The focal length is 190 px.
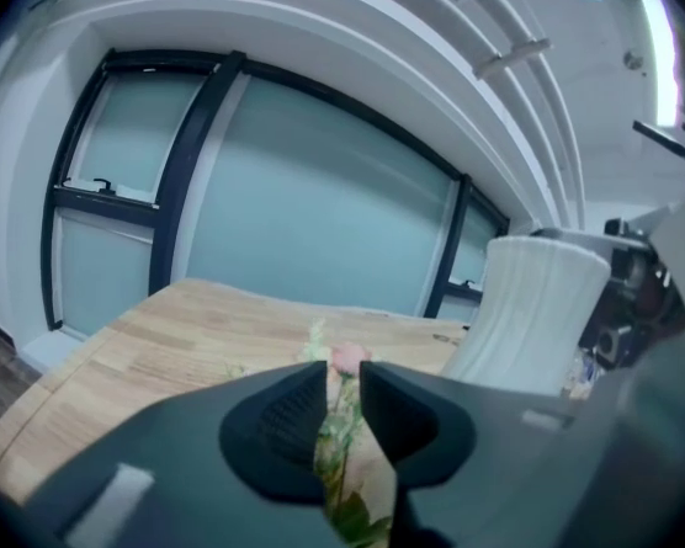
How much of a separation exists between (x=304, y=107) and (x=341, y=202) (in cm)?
58.7

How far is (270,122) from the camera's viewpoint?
78.0 centimetres

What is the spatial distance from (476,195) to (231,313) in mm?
1850

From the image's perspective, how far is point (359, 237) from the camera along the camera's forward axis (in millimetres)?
1101

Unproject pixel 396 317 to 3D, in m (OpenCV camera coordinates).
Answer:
(0.246, 0.199, 0.828)

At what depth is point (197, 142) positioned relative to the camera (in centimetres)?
61.7

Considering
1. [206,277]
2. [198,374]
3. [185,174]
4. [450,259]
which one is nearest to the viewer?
[198,374]

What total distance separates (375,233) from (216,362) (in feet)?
3.44

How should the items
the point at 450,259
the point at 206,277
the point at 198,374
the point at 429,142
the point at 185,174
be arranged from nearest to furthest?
the point at 198,374, the point at 185,174, the point at 206,277, the point at 429,142, the point at 450,259

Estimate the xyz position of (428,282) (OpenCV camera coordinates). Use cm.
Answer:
(66.9, 6.7, 138.2)

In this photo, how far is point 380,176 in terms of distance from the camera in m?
1.06

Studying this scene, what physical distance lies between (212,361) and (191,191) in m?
0.89

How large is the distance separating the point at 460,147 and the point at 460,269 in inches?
40.40

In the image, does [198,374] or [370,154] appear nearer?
[198,374]

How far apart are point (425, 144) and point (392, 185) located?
0.40 meters

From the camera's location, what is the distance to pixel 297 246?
3.227 feet

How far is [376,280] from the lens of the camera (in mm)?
1210

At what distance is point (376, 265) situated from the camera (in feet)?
3.89

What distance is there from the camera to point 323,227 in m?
1.01

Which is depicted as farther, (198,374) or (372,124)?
(372,124)

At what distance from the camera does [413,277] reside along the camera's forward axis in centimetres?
132.9

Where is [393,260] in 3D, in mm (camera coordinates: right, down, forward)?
(344, -92, 1229)

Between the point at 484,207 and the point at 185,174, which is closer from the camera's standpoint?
the point at 185,174
